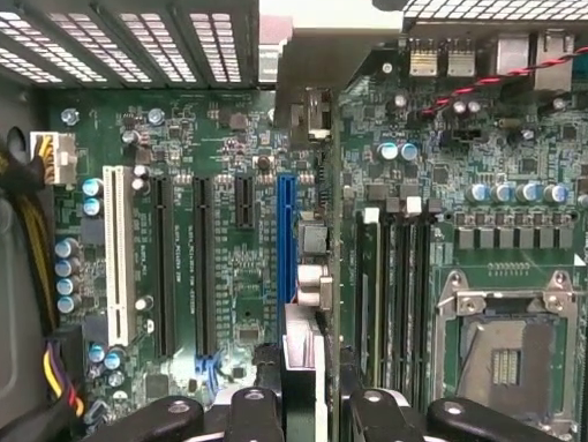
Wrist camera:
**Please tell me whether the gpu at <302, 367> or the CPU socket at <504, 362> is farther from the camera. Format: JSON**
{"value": "CPU socket"}

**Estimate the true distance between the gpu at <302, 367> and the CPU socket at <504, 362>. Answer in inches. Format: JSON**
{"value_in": 6.4}

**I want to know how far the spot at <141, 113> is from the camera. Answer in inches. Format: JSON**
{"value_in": 8.7}

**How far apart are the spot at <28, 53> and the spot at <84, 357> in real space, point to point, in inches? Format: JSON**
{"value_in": 5.6}

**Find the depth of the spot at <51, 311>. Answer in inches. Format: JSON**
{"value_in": 8.6}

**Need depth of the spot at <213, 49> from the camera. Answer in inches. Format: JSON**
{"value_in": 6.4}

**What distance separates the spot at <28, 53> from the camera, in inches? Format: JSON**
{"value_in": 6.3}

